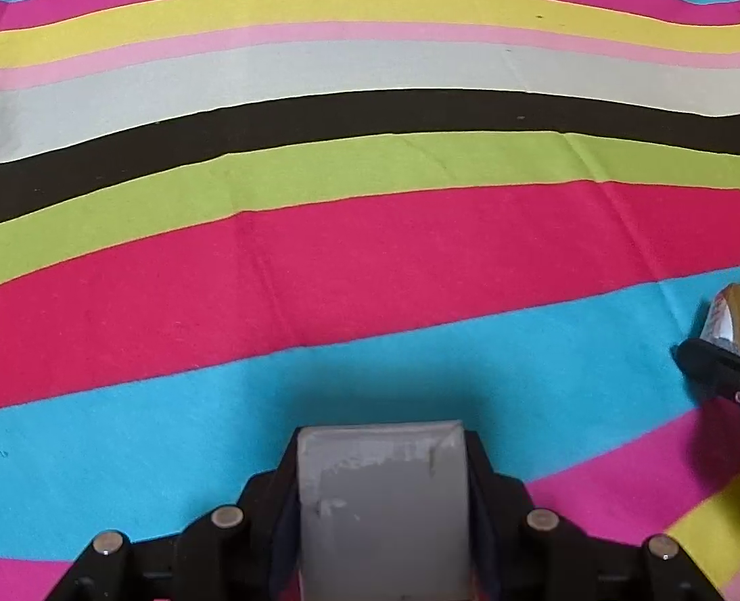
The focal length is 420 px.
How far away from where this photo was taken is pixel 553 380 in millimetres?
143

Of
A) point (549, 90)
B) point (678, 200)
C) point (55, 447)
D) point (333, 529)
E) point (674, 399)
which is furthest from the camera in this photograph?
point (549, 90)

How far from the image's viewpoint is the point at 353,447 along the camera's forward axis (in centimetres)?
9.1

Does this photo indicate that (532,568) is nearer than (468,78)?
Yes

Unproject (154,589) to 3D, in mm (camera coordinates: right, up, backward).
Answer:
(-43, -54, -58)

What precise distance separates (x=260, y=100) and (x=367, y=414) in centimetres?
17.7

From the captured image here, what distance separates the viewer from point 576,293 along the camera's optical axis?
16.3cm

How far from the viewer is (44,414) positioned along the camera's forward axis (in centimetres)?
12.1

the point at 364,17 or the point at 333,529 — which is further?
the point at 364,17

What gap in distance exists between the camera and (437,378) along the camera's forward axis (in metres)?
0.14

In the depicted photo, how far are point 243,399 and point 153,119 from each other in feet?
0.55

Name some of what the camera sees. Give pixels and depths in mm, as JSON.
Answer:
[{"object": "grey block", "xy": [382, 516], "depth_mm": 84}, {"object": "striped cloth", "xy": [314, 262], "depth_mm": 160}]

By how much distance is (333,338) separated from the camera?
145mm

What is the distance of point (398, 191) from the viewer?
0.594 ft

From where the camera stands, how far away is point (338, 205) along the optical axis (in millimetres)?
175

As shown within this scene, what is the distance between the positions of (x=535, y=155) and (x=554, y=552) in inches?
7.87

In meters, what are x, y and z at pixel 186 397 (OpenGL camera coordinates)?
(-0.063, -0.032, -0.131)
